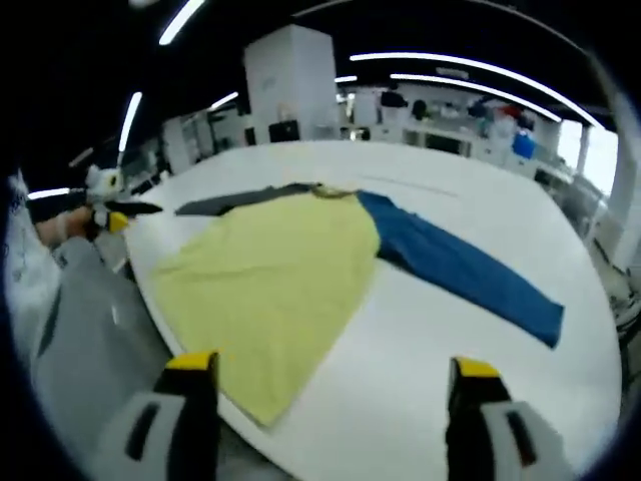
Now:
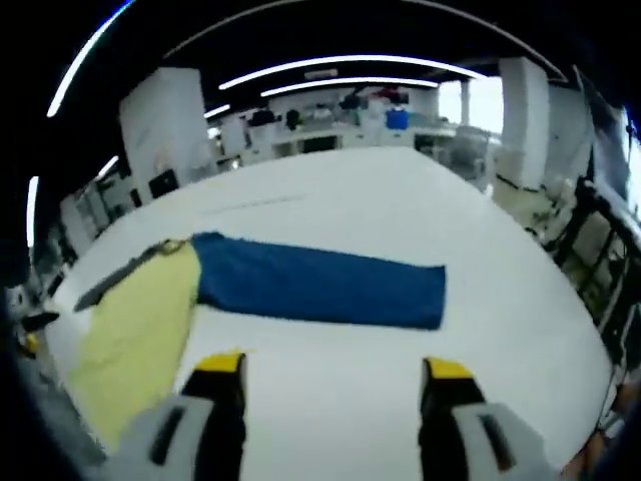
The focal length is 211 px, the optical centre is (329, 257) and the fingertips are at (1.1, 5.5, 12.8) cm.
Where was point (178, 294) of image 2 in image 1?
[352, 240]
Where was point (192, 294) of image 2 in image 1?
[373, 246]
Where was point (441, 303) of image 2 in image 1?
[557, 331]
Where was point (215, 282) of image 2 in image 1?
[401, 244]
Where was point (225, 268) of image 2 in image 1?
[407, 235]
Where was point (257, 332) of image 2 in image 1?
[439, 305]
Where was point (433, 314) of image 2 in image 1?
[552, 337]
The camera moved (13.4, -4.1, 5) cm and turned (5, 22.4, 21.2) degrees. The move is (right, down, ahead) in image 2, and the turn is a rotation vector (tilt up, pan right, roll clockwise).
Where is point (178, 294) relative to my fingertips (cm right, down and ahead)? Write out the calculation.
Match in image 1: (352, 240)
Lens distortion: too large to triangulate
Depth ~ 25.3 cm
Right of the camera ~ -22.6 cm
Down from the camera ~ 5.5 cm
From the fingertips = (right, down, depth) - fingertips = (-22.6, 5.5, 25.3) - (1.1, 5.5, 12.8) = (-23.7, 0.0, 12.5) cm
Would closing now pinch that exact spot? no
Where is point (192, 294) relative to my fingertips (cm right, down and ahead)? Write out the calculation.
Match in image 1: (373, 246)
Lens distortion: too large to triangulate
Depth ~ 24.5 cm
Right of the camera ~ -19.0 cm
Down from the camera ~ 5.1 cm
From the fingertips = (right, down, depth) - fingertips = (-19.0, 5.1, 24.5) - (1.1, 5.5, 12.8) = (-20.1, -0.4, 11.7) cm
Would closing now pinch that exact spot? no
